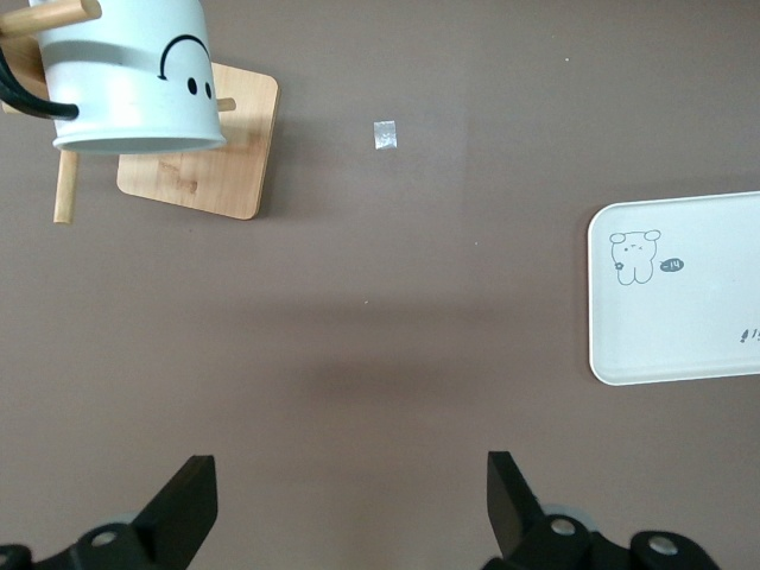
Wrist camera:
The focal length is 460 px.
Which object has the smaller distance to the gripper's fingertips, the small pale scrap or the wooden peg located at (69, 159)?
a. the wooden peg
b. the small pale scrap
a
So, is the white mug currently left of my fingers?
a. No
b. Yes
b
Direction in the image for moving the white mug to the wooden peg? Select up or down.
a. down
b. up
a
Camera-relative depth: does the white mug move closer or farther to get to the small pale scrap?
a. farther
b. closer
a
